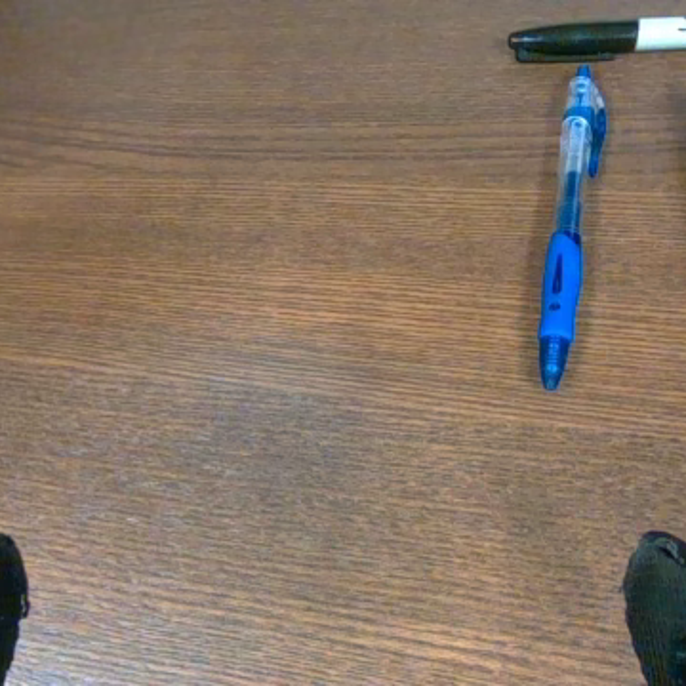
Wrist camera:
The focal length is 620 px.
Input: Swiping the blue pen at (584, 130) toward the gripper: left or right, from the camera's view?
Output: left
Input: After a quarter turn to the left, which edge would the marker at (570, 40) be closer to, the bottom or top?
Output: top
